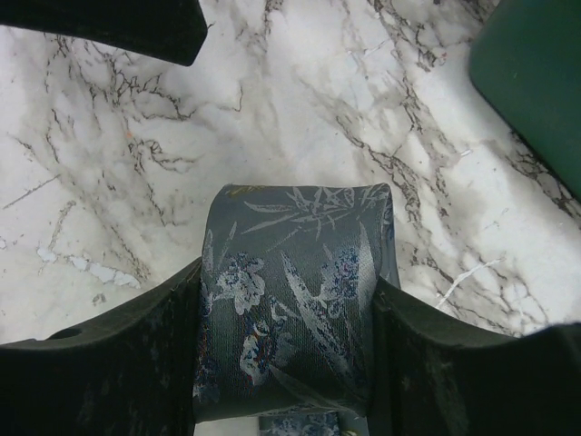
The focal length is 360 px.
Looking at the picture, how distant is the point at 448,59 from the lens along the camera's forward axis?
0.628 feet

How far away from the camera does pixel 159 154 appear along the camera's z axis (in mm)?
181

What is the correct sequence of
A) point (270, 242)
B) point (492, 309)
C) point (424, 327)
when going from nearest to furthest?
point (424, 327)
point (270, 242)
point (492, 309)

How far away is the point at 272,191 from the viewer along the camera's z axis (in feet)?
0.44

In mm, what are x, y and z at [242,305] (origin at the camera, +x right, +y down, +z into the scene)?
(-15, 25, 106)

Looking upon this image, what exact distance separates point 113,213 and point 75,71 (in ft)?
0.27

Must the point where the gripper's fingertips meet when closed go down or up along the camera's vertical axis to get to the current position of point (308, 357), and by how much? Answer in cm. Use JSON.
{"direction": "down", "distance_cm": 2.0}

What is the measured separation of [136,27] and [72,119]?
0.13 metres

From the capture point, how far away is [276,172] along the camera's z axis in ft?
0.59

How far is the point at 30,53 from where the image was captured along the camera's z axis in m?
0.19

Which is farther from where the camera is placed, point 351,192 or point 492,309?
point 492,309

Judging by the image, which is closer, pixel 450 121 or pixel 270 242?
pixel 270 242

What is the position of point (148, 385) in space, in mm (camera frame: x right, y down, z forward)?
(-32, 36, 77)

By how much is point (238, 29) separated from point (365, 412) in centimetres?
19.1

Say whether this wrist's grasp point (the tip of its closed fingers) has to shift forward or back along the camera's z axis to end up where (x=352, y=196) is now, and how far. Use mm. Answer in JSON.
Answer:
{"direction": "back", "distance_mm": 26}

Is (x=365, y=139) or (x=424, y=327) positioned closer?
(x=424, y=327)

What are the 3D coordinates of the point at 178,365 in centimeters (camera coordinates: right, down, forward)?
(-3.1, 3.9, 9.5)

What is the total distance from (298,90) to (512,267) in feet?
0.46

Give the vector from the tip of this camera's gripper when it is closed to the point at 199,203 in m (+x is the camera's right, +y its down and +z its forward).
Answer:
(-0.041, -0.028, 0.029)

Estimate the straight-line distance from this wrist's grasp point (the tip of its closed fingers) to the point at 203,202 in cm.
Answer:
5.6

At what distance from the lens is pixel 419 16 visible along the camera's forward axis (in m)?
0.20

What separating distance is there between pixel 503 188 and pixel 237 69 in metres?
0.15

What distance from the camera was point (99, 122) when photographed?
0.18 m

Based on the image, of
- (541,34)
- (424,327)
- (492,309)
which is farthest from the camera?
(492,309)

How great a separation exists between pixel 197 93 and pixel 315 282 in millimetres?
132

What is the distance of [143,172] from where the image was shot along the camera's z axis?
180 mm

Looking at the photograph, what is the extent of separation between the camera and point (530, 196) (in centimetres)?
18.0
